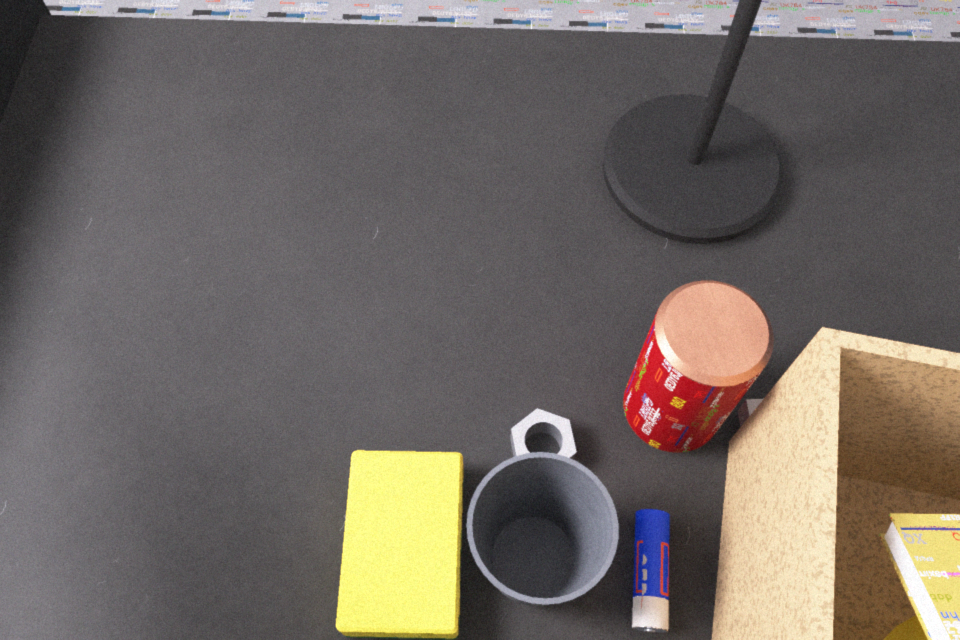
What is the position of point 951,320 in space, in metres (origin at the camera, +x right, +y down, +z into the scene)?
(0.340, 0.000, 0.603)

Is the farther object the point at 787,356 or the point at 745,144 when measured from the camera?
the point at 745,144

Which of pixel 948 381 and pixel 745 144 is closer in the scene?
pixel 948 381

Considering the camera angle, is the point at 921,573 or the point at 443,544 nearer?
the point at 921,573

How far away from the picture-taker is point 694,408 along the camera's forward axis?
0.48 meters

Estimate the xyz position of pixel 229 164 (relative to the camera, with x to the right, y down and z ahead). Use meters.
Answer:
(-0.200, -0.124, 0.665)

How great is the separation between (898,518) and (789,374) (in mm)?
89

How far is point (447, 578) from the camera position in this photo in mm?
487

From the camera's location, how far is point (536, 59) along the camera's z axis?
0.72 meters

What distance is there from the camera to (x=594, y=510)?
47.3cm

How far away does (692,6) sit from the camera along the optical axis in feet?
6.45

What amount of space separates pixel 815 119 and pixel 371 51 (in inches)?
14.86

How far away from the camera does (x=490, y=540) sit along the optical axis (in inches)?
20.07

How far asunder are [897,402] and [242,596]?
1.296 ft

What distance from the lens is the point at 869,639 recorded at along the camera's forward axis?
0.50 metres

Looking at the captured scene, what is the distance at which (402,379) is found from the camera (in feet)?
1.91

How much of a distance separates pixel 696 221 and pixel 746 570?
266 millimetres
